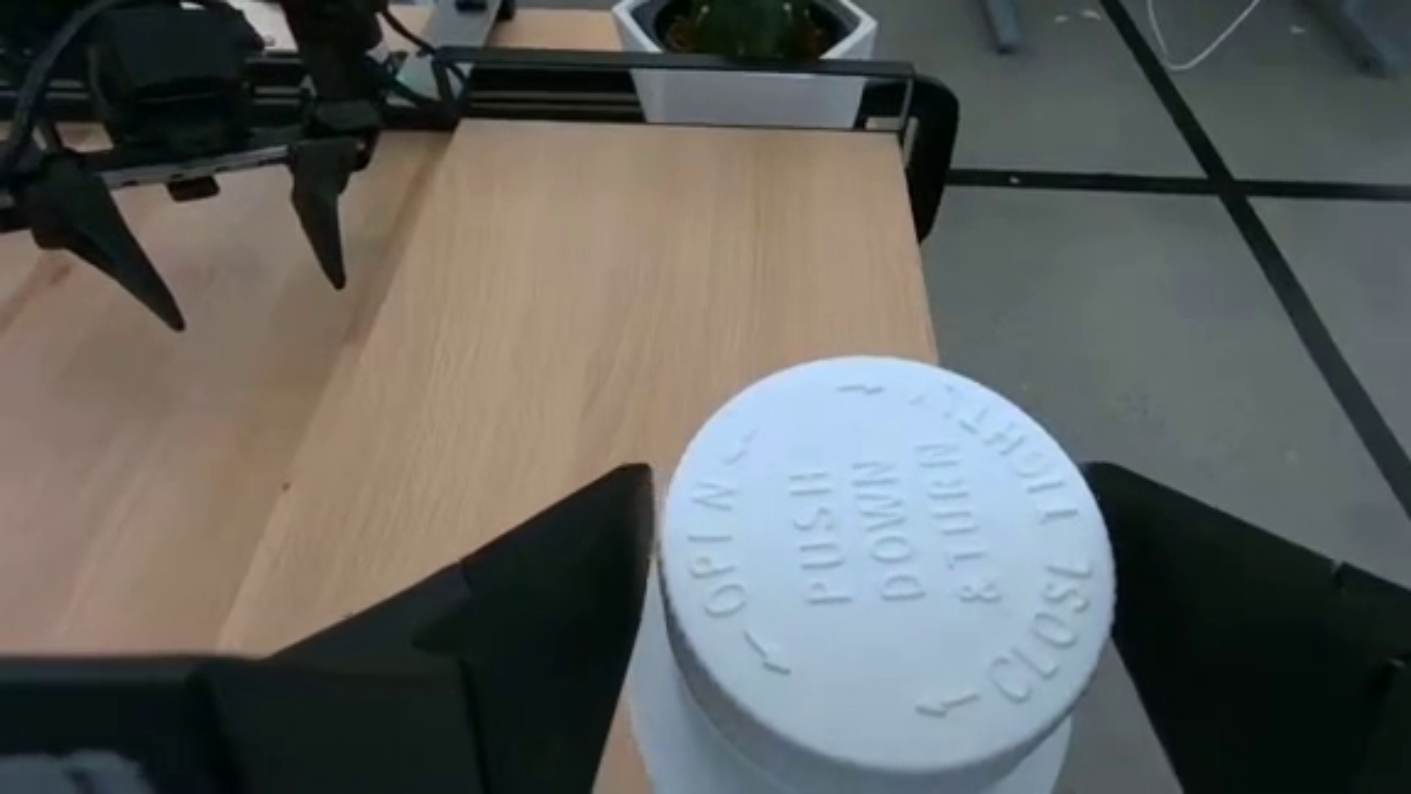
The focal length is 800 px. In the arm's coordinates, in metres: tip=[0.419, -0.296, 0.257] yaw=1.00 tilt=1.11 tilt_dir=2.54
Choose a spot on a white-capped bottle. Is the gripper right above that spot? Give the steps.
White-capped bottle: pixel (883, 555)
Where the gripper would land: (863, 494)
Offset right in the image ≈ -0.001 m
Offset up in the image ≈ -0.017 m
Image right, in the arm's axes = (cos(yaw), sin(yaw)) = (cos(1.00), sin(1.00)) = (0.540, 0.841)
Image up, in the arm's axes = (-sin(yaw), cos(yaw)) = (-0.841, 0.540)
Move = offset right × image right + offset up × image up = -0.001 × (0.540, 0.841) + (-0.017) × (-0.841, 0.540) = (0.014, -0.010) m
Target = tip + move = (0.419, -0.296) + (0.014, -0.010) = (0.433, -0.306) m
Length of the move = √(0.014² + (-0.010)²) = 0.017 m
Lined up (within 0.02 m)? 0.017 < 0.02, so yes
